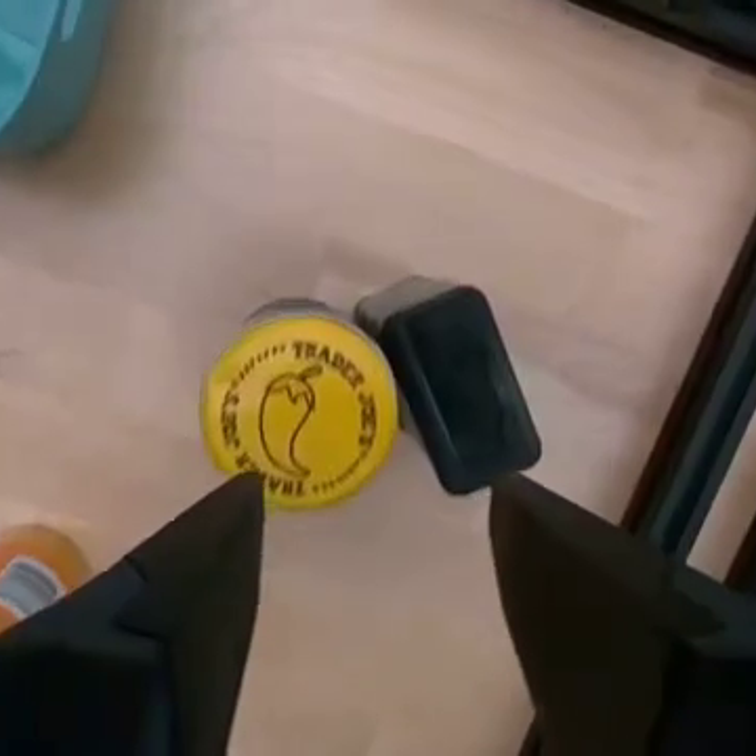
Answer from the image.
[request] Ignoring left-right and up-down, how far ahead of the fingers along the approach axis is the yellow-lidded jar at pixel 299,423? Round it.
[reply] 5 centimetres
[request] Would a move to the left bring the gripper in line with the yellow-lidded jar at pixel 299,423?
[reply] Yes
